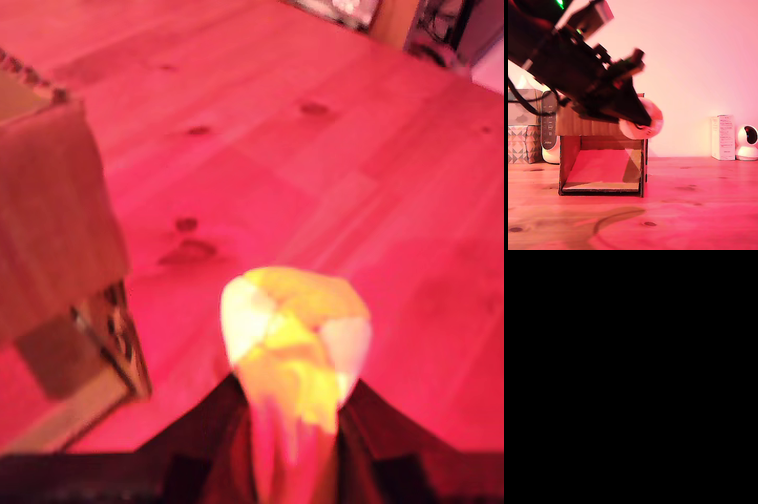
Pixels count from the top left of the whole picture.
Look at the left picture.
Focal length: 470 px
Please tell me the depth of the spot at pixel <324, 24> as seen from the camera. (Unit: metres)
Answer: Around 0.526 m.
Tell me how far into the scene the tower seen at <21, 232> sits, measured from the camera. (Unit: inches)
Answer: 5.2 in, roughly.
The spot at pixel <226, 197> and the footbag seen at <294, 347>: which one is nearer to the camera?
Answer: Going with the footbag seen at <294, 347>.
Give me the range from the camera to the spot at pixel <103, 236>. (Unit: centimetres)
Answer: The spot at pixel <103, 236> sits about 15.6 cm away.
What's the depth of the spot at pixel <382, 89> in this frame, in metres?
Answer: It's about 0.450 m away.
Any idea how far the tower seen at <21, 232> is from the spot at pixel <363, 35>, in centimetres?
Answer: Roughly 48.3 cm.
